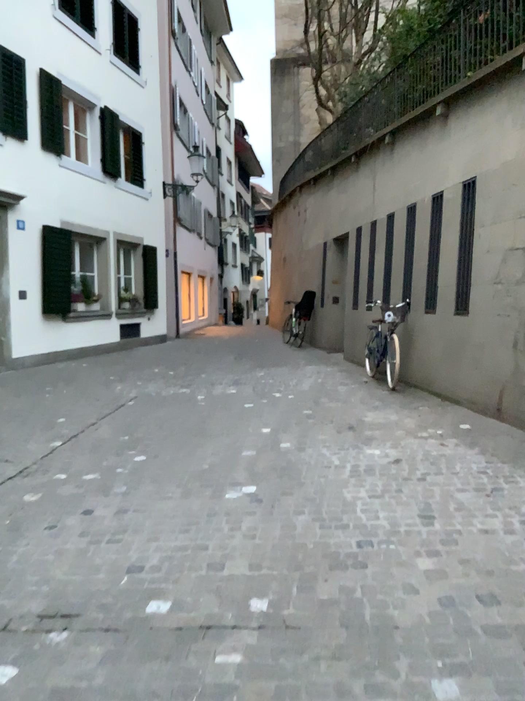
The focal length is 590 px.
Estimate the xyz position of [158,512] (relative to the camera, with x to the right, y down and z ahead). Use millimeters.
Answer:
(-643, 1058, 3684)

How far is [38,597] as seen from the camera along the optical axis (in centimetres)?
269

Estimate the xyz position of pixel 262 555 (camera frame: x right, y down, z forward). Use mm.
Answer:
(6, 1083, 2996)

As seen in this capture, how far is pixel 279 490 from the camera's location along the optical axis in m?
4.02

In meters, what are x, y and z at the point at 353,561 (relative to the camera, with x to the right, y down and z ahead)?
(0.45, 1.07, 2.89)

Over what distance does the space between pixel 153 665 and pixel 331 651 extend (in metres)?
0.65

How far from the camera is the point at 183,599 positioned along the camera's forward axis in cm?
259

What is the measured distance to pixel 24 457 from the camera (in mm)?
4980

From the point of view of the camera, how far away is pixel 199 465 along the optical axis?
467cm

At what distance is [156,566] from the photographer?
9.60 ft

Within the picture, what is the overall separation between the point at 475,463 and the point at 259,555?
2.18 m

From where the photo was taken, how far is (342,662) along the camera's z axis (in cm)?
211

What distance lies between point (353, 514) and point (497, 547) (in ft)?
2.73

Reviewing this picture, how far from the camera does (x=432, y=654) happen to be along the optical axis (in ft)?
7.01

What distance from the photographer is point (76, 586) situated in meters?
2.77
